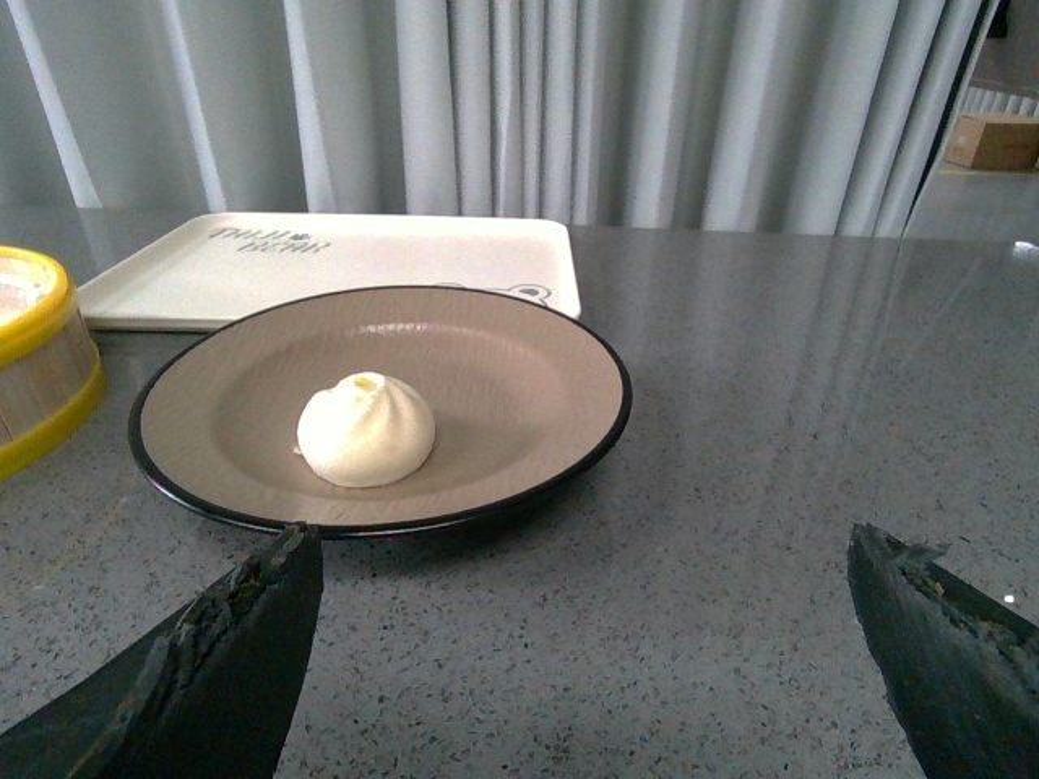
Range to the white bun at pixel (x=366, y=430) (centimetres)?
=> 26.0cm.
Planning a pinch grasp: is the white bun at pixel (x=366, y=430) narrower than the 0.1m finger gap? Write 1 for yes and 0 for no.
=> 1
